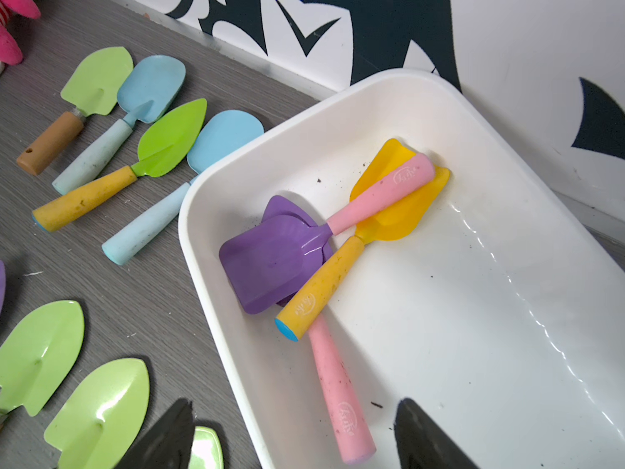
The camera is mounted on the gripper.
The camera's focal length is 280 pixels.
Which vertical edge of the frame is the closest one to the light blue shovel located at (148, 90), left or right?
[A] right
[B] left
[B]
To keep a tool well away from the pink handle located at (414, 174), on which side of the light blue shovel should it wait, left or right in the image?
[A] right
[B] left
[B]
If this scene were split into depth-ordered layers for compositing, would the layer for the pink handle sit above the layer for the light blue shovel?
[A] no
[B] yes
[B]
For the shortest reach from an image edge to the pink handle, should the arm enter from the right or left edge?
[A] right
[B] left
[A]
